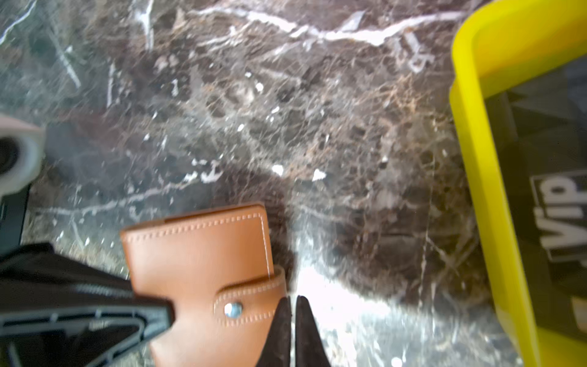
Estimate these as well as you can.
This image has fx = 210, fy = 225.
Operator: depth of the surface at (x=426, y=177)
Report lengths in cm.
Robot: Somewhere near 10.9 cm.
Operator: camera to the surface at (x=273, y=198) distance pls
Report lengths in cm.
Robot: 14.2 cm or so.
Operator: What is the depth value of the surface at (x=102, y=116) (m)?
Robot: It's about 0.208 m away.
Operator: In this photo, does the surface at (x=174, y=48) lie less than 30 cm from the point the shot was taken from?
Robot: Yes.
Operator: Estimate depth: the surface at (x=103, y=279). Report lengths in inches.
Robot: 4.6 in, roughly.
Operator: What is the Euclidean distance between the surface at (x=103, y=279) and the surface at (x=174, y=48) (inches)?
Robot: Roughly 6.5 in in a straight line.
